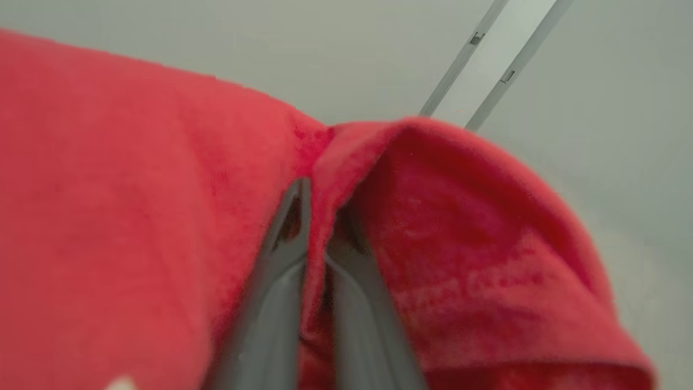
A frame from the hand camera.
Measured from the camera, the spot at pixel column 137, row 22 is 0.495 metres away.
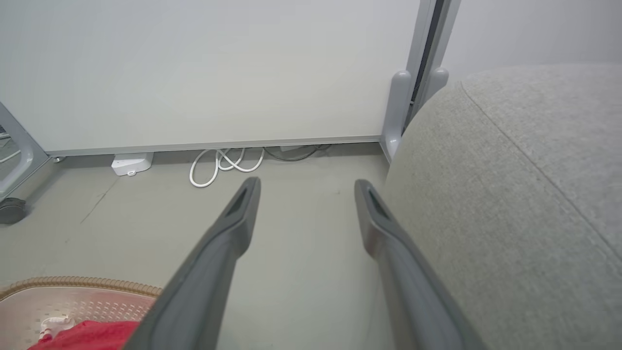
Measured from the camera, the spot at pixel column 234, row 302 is 0.406 metres away.
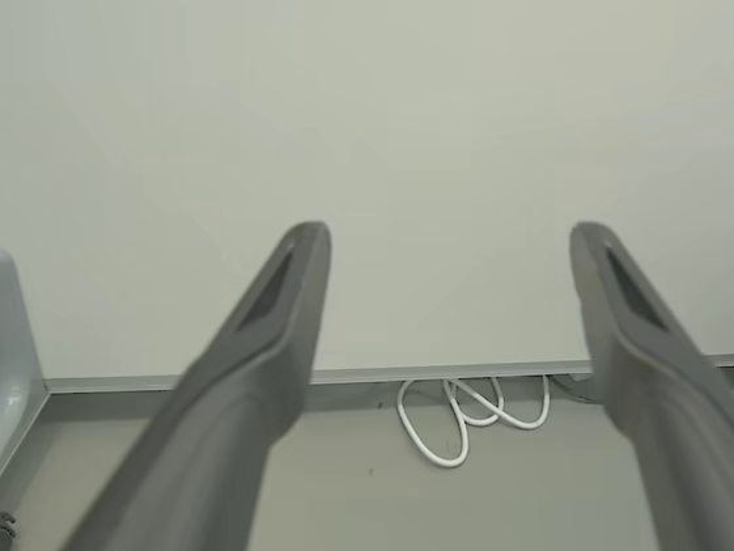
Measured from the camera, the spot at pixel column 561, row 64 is 0.593 metres away.
